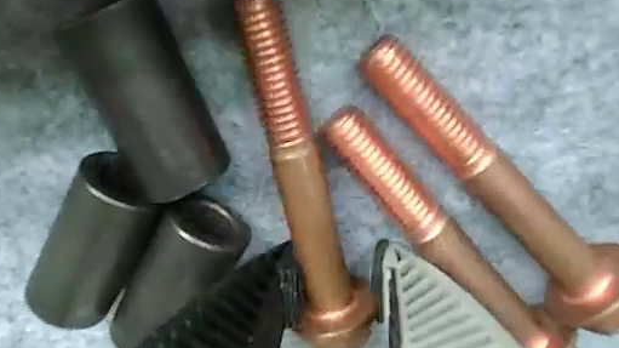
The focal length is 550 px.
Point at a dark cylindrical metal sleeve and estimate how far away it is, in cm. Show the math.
Position in the image: (121, 47)
Opposite edges: (101, 9), (192, 192)
Apparent span = sqrt((192 - 101)**2 + (192 - 9)**2) = 204 px
Physical span ~ 3.1 cm
Distance from the camera = focal length * physical span / apparent span = 550 * 3.1 / 204 = 8.4 cm
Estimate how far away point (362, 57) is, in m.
0.09
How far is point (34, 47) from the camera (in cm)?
9.0
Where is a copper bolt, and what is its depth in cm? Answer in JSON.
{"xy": [337, 320], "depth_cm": 11.0}
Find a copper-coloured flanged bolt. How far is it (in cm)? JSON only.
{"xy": [595, 287], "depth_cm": 10.1}
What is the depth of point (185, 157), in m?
0.09
